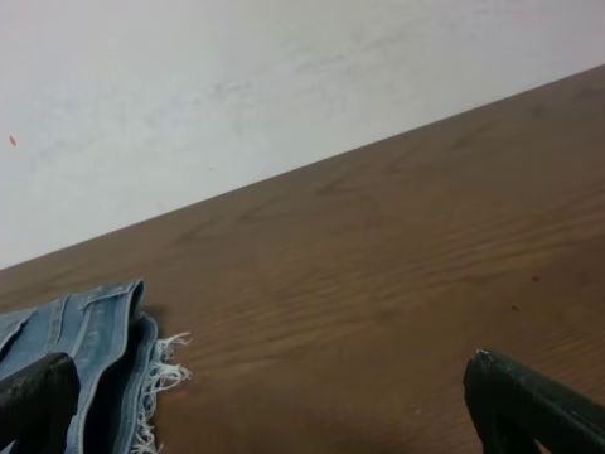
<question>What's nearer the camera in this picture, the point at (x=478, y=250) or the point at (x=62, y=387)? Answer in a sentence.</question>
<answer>Looking at the point at (x=478, y=250) and the point at (x=62, y=387), what sits nearer the lens is the point at (x=62, y=387).</answer>
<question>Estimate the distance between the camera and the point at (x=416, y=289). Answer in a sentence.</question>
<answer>The picture puts the point at (x=416, y=289) at a depth of 14.0 inches.</answer>
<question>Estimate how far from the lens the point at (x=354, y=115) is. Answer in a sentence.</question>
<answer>The camera is separated from the point at (x=354, y=115) by 24.2 inches.</answer>
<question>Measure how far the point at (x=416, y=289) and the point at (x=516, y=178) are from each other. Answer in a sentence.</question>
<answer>From the point at (x=416, y=289) to the point at (x=516, y=178) it is 8.3 inches.</answer>
